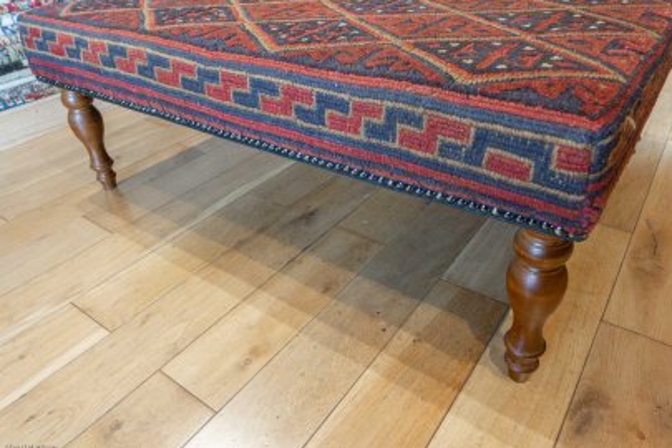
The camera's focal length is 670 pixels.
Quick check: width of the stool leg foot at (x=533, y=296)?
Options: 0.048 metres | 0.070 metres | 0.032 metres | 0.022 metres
0.070 metres
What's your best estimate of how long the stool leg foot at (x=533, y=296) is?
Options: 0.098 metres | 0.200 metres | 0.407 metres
0.200 metres
